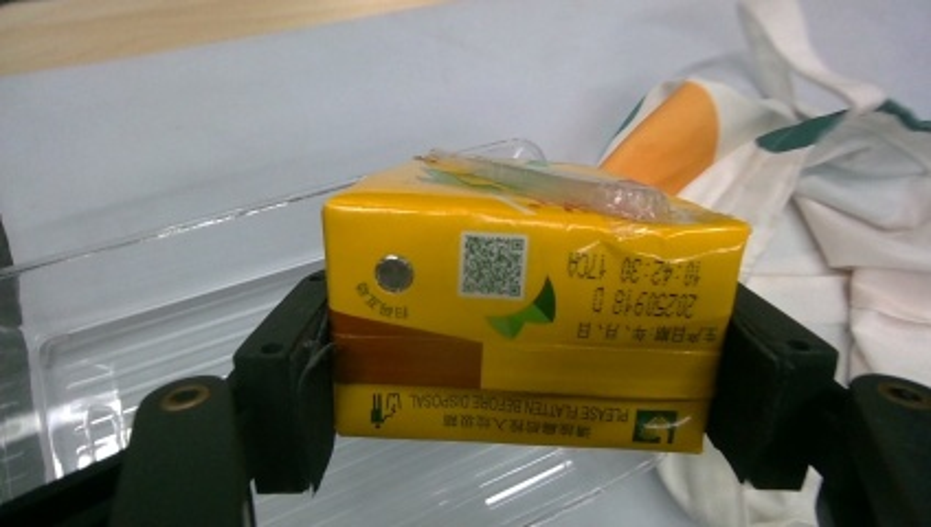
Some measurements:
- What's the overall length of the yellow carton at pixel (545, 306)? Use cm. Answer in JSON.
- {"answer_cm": 6.4}
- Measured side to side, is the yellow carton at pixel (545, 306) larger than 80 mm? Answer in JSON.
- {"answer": false}
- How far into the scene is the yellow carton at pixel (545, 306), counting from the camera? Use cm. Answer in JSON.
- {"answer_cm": 7.5}
